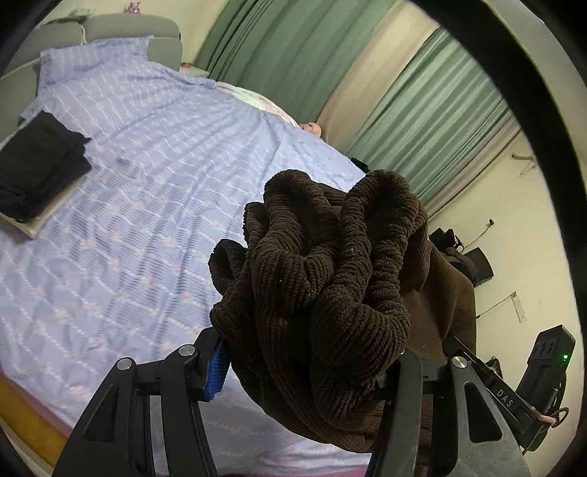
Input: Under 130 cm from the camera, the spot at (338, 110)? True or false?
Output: false
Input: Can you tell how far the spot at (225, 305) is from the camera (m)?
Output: 0.083
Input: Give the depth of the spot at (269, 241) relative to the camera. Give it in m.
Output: 0.081
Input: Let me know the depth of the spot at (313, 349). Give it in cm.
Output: 7.0
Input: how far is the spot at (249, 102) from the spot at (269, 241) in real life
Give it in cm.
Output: 165.3
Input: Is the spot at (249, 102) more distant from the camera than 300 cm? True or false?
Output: false
